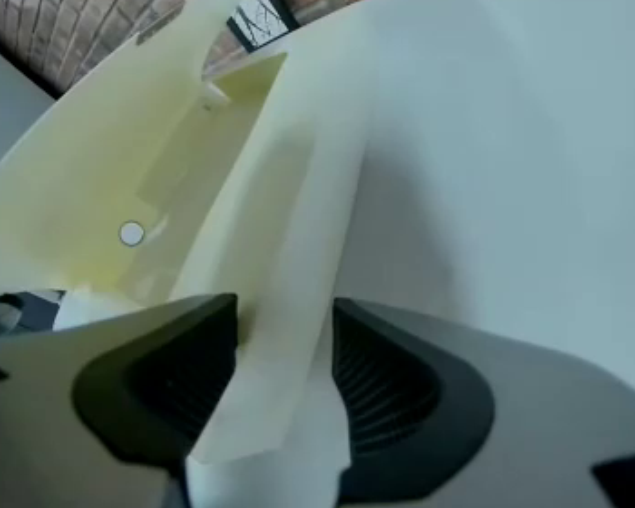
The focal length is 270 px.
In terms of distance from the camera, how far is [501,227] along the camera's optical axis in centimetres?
12.9

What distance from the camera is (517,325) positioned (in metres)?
0.114

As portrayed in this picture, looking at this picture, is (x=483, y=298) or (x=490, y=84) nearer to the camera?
(x=483, y=298)

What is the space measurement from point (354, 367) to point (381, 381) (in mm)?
15

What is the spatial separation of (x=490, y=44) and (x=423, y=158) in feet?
0.388

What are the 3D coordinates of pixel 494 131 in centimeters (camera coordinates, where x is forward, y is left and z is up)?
(14.2, -11.0, 6.7)

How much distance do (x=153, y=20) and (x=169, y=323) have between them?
1.953 ft

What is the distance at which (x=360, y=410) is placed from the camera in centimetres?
9.5

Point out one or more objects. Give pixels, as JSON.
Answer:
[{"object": "folder", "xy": [127, 182]}, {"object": "round snap", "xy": [131, 234]}]

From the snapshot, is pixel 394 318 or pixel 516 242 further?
pixel 516 242

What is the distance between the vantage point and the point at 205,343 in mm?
88

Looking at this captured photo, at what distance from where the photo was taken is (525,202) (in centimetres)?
12.5

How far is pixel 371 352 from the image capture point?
8.6cm

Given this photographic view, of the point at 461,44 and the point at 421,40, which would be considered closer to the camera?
the point at 461,44

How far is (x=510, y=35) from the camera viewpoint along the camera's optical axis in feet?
0.482

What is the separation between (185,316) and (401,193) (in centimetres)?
13.7

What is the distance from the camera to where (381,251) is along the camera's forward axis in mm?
162

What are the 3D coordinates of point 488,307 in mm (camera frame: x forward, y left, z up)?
(124, -79, -28)
